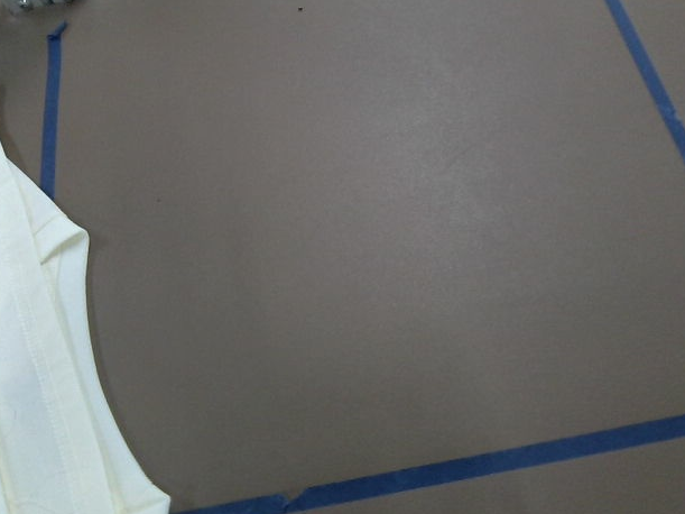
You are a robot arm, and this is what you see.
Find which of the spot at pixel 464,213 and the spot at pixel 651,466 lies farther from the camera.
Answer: the spot at pixel 464,213
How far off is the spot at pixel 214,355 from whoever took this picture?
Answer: about 28.8 centimetres
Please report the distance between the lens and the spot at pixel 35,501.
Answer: about 26.3 centimetres
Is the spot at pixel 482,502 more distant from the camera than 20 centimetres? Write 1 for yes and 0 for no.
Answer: 1
